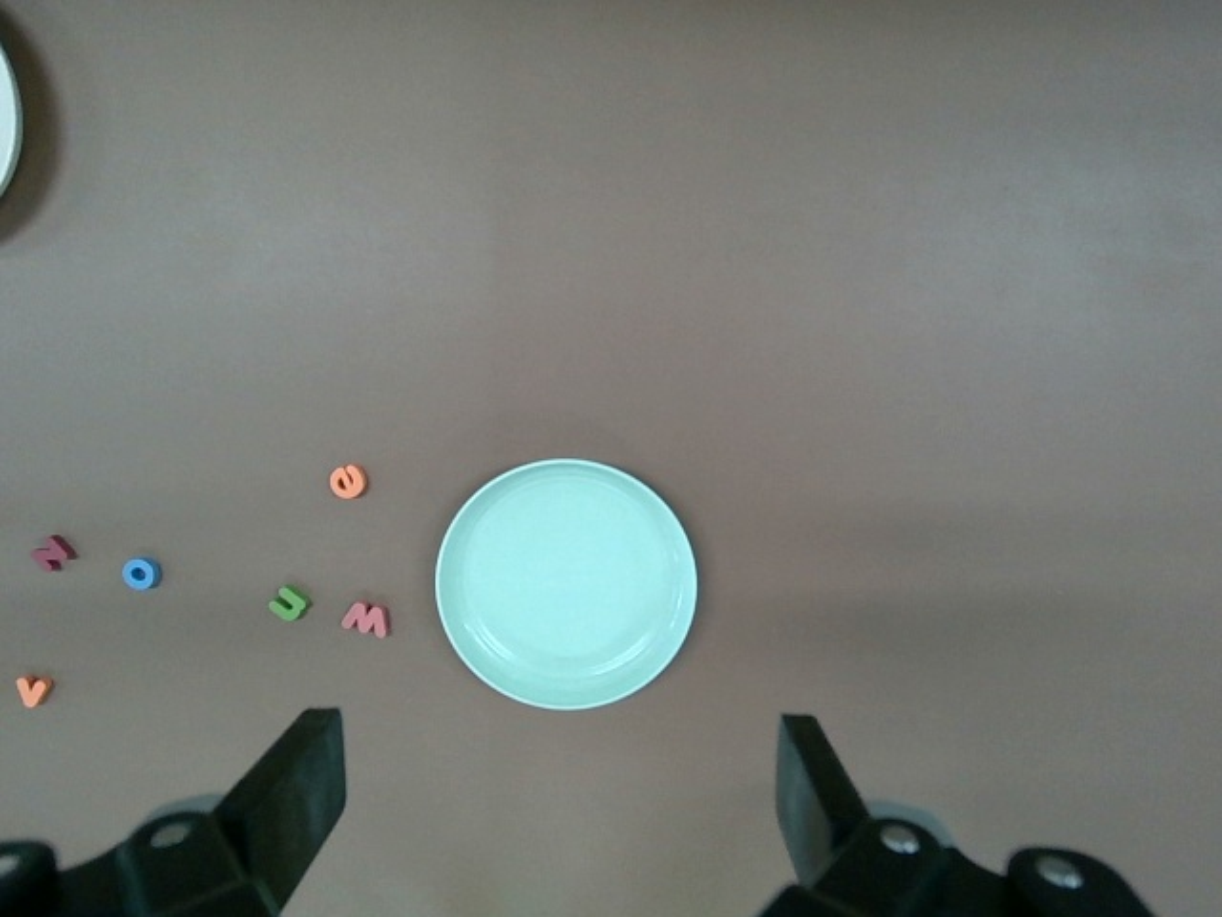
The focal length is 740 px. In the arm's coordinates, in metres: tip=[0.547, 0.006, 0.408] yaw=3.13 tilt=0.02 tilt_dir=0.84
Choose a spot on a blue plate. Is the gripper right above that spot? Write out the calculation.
Blue plate: at (566, 562)
Going straight down, the gripper lands at: (602, 473)
Offset right in the image ≈ -0.030 m
Offset up in the image ≈ -0.072 m
Image right, in the arm's axes = (cos(yaw), sin(yaw)) = (cos(3.13), sin(3.13)) = (-1.000, 0.012)
Image up, in the arm's axes = (-sin(yaw), cos(yaw)) = (-0.012, -1.000)
Move = offset right × image right + offset up × image up = -0.030 × (-1.000, 0.012) + (-0.072) × (-0.012, -1.000) = (0.031, 0.072) m
Goal = tip + move = (0.547, 0.006) + (0.031, 0.072) = (0.578, 0.078) m
Distance to move = √(0.031² + 0.072²) = 0.078 m
Lined up (within 0.02 m)? 0.078 ≥ 0.02, so no
